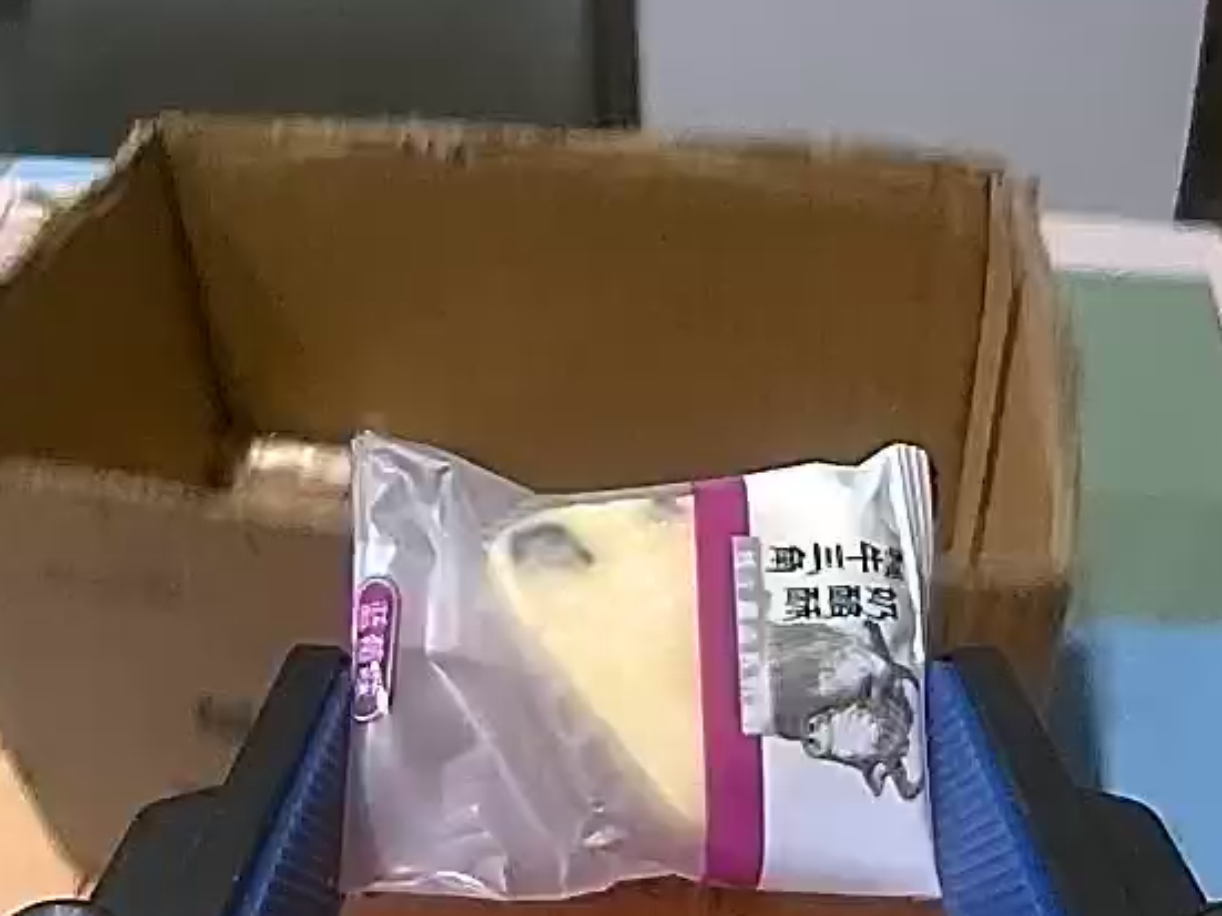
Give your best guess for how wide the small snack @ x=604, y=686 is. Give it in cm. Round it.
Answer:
About 3 centimetres
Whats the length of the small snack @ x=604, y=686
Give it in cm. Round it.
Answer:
About 5 centimetres
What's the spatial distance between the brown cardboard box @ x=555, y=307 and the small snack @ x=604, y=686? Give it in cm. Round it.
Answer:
About 26 centimetres
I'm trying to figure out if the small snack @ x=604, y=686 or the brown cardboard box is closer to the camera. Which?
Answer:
The small snack
